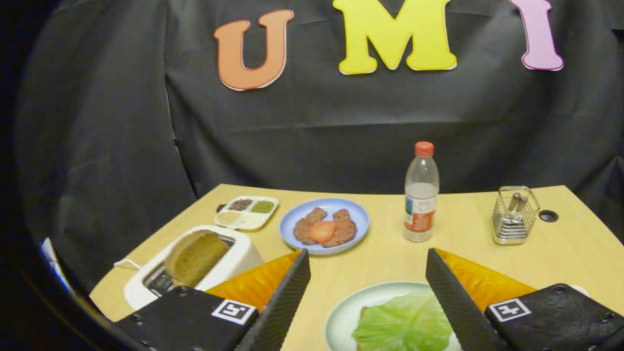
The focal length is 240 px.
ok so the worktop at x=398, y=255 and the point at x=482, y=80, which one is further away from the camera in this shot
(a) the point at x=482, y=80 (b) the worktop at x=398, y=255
a
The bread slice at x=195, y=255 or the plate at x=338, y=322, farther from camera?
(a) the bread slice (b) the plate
b
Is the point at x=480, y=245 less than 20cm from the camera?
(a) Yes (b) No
b
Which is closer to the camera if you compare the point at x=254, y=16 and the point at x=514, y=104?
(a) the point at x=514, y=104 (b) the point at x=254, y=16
a
